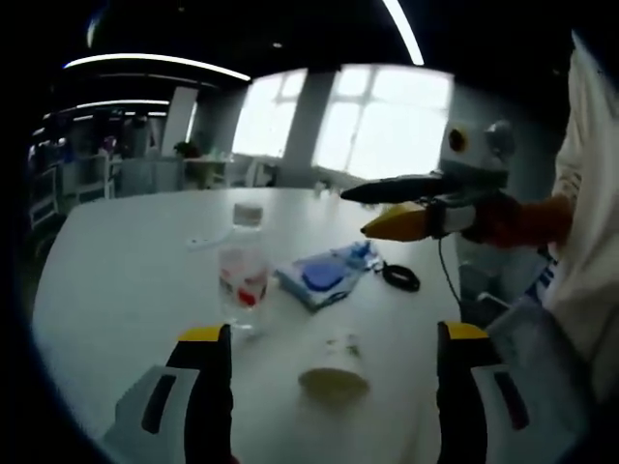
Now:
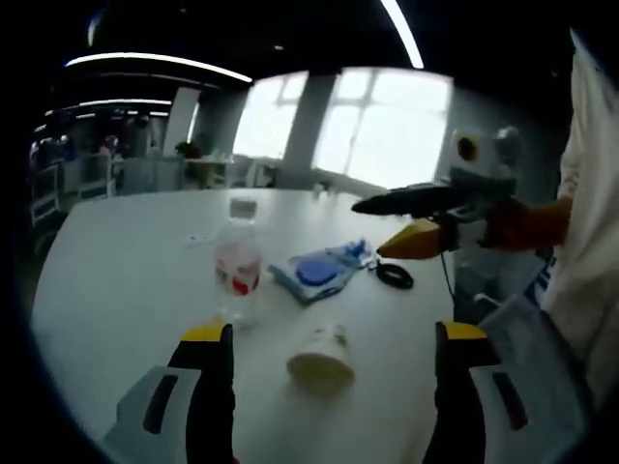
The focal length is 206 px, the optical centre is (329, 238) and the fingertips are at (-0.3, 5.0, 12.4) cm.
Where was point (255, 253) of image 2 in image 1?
[262, 262]
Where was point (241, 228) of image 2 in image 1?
[245, 236]
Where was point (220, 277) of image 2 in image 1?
[224, 288]
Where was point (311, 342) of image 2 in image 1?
[325, 356]
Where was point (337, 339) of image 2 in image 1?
[349, 350]
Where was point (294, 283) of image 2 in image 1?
[301, 288]
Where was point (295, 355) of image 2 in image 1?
[309, 370]
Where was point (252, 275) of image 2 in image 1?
[259, 285]
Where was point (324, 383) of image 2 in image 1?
[338, 394]
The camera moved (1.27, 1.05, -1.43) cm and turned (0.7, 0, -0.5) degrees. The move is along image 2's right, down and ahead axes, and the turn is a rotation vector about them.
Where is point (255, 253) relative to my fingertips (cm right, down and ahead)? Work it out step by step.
Match in image 1: (262, 262)
Lens distortion: small
With the camera's turn undone = (262, 262) rotated by (-0.7, 0, 0.5) degrees = (262, 264)
Shift in y = 264 - 253 = 11 px
Pixels from centre = 264 - 238 = 26 px
Depth = (focal length · move down - pixels from centre · move ahead) / shift = (206 · 1.05 - 26 · (-1.43)) / 11 = (216.3 - (-37.18)) / 11 = 253.48 / 11 = 23.0 cm
Right of the camera ≈ -8.6 cm
Down from the camera ≈ 1.8 cm
Offset = (right, down, depth) - fingertips = (-8.6, 1.8, 23.0) - (-0.3, 5.0, 12.4) = (-8.3, -3.2, 10.6) cm
Between the fingers? no
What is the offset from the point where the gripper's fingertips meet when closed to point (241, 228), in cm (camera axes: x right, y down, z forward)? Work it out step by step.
Match in image 1: (245, 236)
Lens distortion: small
With the camera's turn undone = (245, 236) rotated by (-0.7, 0, 0.5) degrees = (245, 238)
Shift in y = 238 - 228 = 10 px
Pixels from centre = 238 - 238 = 0 px
Depth = (focal length · move down - pixels from centre · move ahead) / shift = (206 · 1.05 - 0 · (-1.43)) / 10 = (216.3 - 0) / 10 = 216.3 / 10 = 21.6 cm
Right of the camera ≈ -9.9 cm
Down from the camera ≈ -1.1 cm
Offset = (right, down, depth) - fingertips = (-9.9, -1.1, 21.6) - (-0.3, 5.0, 12.4) = (-9.6, -6.1, 9.2) cm
Between the fingers? no
